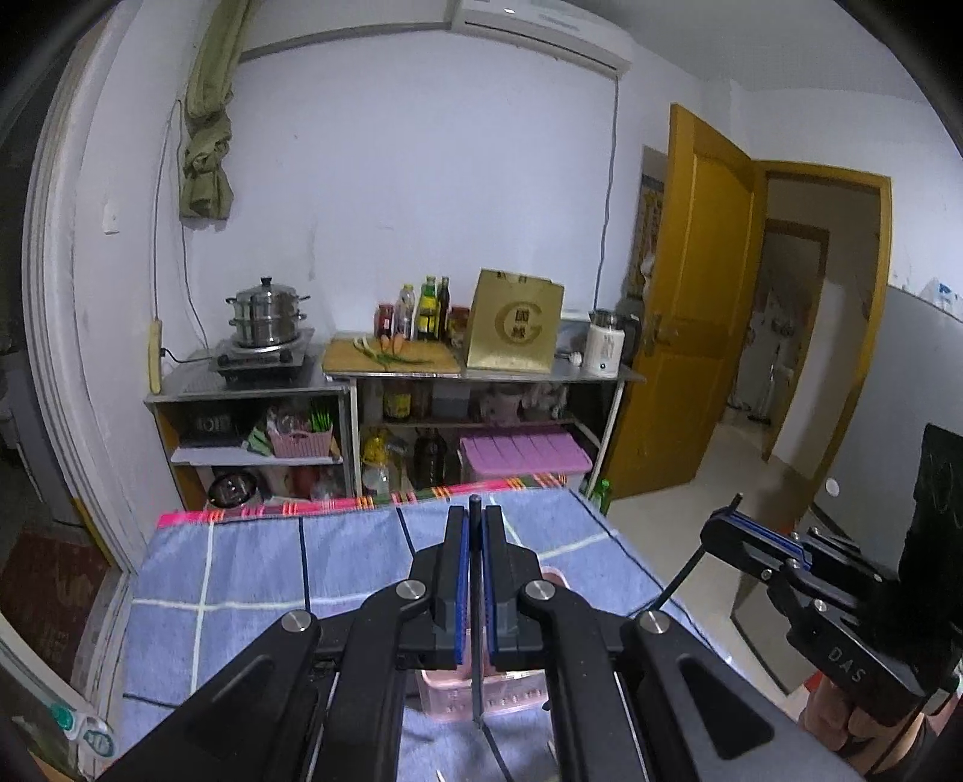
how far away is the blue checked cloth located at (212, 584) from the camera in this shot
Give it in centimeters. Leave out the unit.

37.8

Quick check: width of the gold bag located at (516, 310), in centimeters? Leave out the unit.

29.7

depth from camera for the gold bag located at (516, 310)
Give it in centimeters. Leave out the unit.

113.3

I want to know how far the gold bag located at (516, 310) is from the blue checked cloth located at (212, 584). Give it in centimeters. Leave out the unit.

107.0

